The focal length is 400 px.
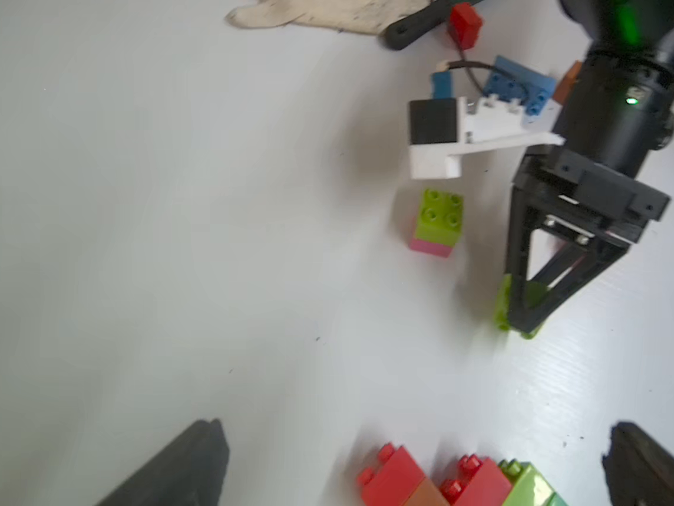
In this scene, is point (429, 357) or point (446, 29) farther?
point (446, 29)

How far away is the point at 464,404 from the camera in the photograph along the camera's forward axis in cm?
26.0

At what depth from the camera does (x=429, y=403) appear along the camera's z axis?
261 millimetres

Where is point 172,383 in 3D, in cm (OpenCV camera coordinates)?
(-9.4, 7.2, 26.9)

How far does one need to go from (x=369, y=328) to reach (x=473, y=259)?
0.098 m

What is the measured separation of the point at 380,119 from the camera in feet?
1.174

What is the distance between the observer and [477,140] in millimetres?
226

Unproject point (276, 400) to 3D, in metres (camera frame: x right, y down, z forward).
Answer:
(-0.034, 0.084, 0.264)

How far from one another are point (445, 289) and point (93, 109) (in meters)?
0.311

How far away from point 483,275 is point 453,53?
0.243m

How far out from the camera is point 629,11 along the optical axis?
0.493 ft

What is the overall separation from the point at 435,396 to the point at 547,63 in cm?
36.3

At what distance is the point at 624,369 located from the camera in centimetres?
26.6

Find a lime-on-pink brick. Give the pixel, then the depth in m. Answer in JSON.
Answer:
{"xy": [435, 223], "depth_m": 0.271}

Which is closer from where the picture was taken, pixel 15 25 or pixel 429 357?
pixel 429 357

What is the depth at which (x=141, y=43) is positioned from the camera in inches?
15.24

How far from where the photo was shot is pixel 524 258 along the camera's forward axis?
229mm

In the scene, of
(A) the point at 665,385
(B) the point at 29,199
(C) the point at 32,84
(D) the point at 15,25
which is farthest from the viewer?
(D) the point at 15,25
